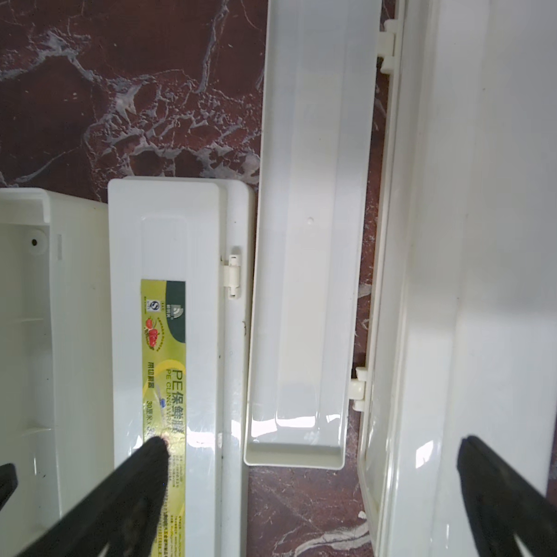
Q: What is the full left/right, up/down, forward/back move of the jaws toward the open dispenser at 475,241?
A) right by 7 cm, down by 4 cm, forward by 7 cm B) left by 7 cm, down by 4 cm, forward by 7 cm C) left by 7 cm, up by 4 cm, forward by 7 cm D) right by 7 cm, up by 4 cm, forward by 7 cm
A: D) right by 7 cm, up by 4 cm, forward by 7 cm
